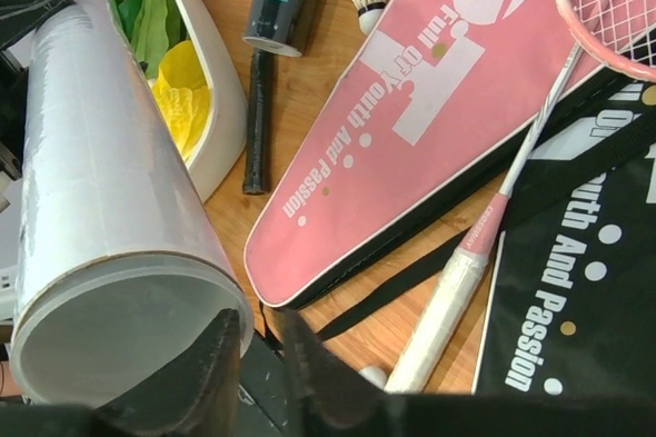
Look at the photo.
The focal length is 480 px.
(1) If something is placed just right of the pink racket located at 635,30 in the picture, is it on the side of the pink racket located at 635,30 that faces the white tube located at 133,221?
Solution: no
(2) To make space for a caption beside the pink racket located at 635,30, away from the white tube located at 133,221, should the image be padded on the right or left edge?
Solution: right
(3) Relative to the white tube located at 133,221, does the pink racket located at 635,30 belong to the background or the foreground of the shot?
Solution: the background
